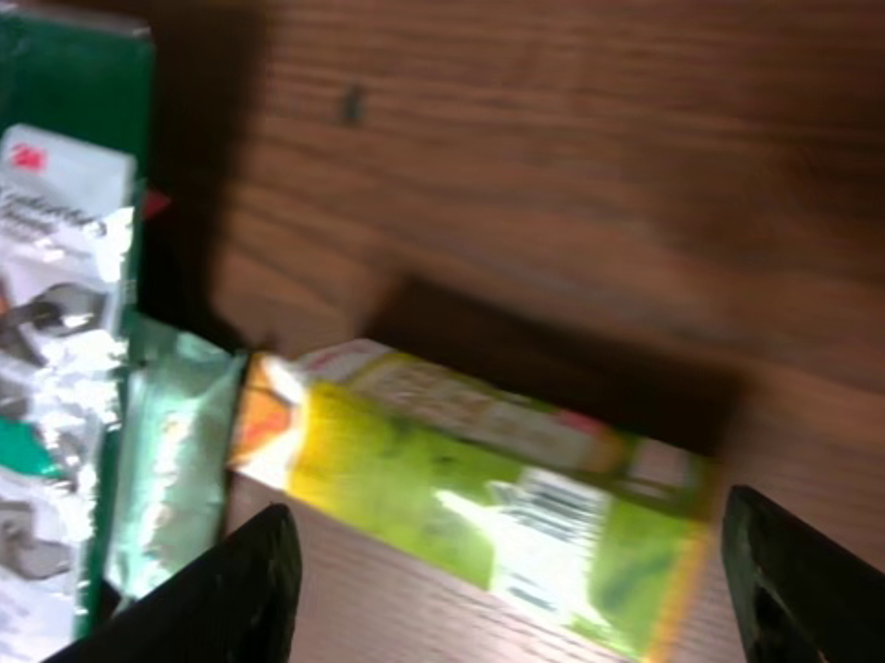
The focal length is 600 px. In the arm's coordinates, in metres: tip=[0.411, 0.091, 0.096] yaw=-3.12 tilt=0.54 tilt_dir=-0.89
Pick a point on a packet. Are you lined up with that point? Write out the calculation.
Packet: pixel (531, 498)
Where the gripper would land: (577, 467)
Error right in the image ~ -0.009 m
Error up in the image ~ -0.007 m
Image right, in the arm's axes = (cos(yaw), sin(yaw)) = (cos(-3.12), sin(-3.12)) = (-1.000, -0.022)
Image up, in the arm's axes = (-sin(yaw), cos(yaw)) = (0.022, -1.000)
Move = error right * image right + error up * image up = -0.009 * (-1.000, -0.022) + (-0.007) * (0.022, -1.000) = (0.009, 0.007) m
Goal = tip + move = (0.411, 0.091) + (0.009, 0.007) = (0.420, 0.098) m
Length of the move = sqrt(0.009**2 + 0.007**2) = 0.011 m
Lined up (within 0.02 m)? 0.011 < 0.02, so yes
